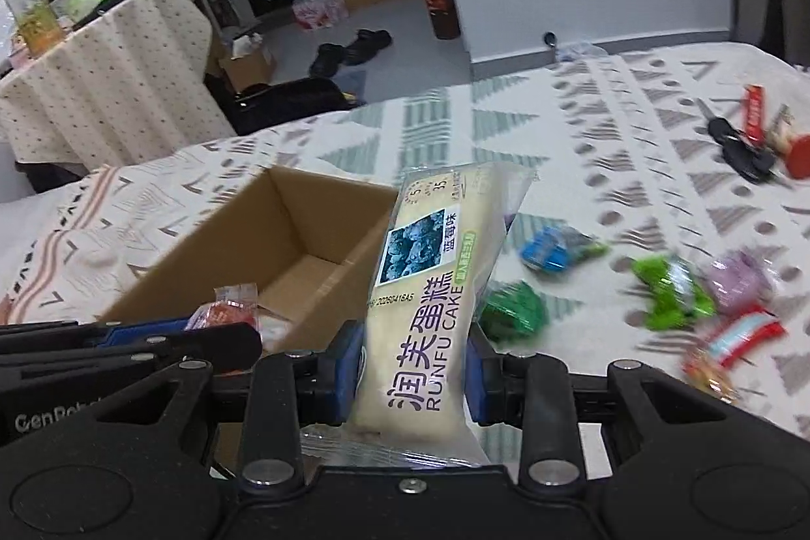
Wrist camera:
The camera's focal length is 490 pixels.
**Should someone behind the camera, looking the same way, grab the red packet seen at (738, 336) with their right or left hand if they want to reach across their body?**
left

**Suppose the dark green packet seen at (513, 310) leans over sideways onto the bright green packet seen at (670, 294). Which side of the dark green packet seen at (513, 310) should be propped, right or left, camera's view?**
right

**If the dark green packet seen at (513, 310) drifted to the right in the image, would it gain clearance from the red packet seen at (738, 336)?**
no

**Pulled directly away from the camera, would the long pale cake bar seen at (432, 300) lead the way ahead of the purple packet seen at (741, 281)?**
no

